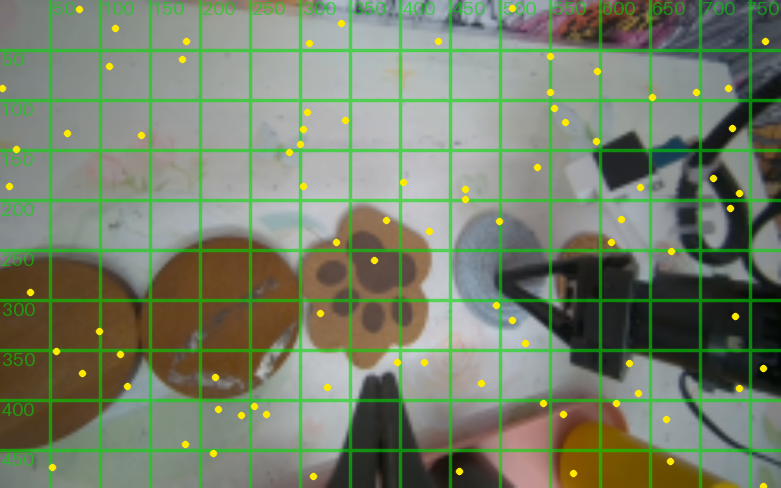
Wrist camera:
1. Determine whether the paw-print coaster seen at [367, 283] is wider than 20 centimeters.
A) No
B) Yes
A) No
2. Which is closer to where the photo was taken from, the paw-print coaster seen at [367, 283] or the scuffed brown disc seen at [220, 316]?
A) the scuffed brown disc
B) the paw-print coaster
A) the scuffed brown disc
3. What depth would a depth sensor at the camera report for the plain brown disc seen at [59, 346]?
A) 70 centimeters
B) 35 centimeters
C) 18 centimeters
C) 18 centimeters
